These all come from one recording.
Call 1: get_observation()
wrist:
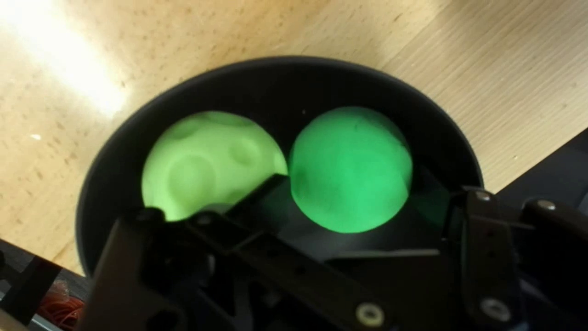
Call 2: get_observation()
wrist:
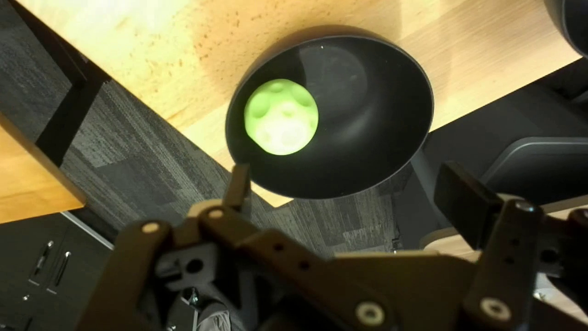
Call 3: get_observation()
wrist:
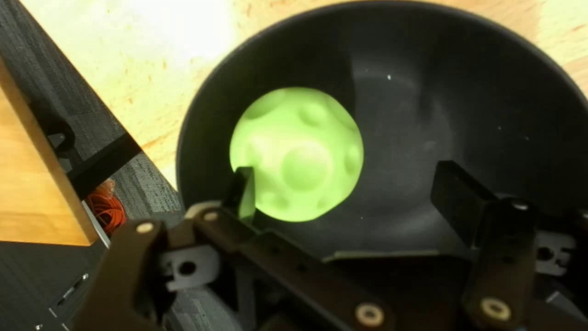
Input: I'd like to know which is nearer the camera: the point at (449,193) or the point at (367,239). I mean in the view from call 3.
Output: It looks like the point at (449,193) is nearer.
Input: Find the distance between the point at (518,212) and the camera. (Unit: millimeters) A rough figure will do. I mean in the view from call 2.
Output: Roughly 103 mm.
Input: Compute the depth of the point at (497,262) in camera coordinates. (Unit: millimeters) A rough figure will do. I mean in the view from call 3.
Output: 81 mm or so.
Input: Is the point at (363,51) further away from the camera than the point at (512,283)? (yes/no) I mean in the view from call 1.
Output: Yes
